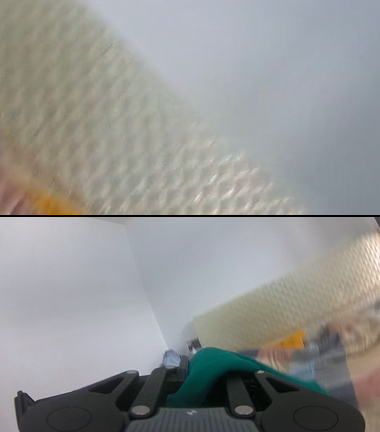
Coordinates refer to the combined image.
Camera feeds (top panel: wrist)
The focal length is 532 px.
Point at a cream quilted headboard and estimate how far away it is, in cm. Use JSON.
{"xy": [51, 81], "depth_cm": 135.8}
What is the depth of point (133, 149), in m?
1.471
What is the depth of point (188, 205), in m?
1.553
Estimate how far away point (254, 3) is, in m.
1.746
